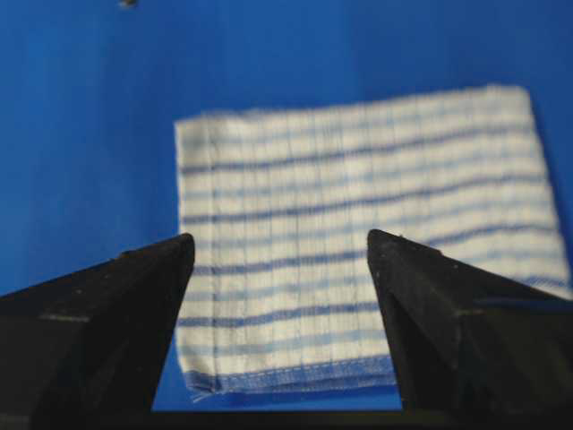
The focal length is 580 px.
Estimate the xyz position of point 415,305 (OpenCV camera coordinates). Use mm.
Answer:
(26, 16, 112)

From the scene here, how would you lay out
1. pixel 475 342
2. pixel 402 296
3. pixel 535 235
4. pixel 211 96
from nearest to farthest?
pixel 475 342 → pixel 402 296 → pixel 535 235 → pixel 211 96

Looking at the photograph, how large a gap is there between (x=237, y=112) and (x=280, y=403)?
0.511 ft

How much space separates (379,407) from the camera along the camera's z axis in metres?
0.256

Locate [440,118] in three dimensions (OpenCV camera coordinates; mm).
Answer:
(80, -53, 295)

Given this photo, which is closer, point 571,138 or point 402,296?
point 402,296

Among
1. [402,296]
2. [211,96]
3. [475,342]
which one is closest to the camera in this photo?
[475,342]

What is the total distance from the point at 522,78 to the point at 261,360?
20.0 cm

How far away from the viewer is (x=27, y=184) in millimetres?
326

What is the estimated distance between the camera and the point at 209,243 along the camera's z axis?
0.288 m

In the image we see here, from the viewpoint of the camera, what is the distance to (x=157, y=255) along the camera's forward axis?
0.128 m

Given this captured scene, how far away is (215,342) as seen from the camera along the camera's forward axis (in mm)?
267

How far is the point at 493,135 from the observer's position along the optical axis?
0.286 metres

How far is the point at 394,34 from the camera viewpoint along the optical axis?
0.331 metres

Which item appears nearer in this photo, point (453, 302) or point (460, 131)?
point (453, 302)

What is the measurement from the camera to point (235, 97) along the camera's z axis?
0.328 m

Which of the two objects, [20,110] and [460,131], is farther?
[20,110]

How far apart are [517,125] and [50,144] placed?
0.254 meters

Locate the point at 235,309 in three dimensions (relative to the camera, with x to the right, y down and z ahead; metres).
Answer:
(-0.022, 0.041, 0.274)

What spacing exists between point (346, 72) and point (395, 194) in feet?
0.273

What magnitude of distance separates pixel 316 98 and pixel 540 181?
123 mm

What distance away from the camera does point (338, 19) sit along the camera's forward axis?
1.117 ft

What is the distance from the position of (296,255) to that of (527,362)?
207mm
